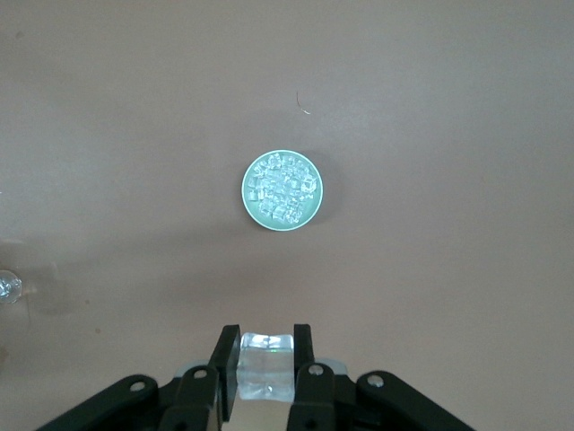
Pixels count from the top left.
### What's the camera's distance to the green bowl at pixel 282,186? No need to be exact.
60 centimeters

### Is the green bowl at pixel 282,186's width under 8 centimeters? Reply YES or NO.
NO

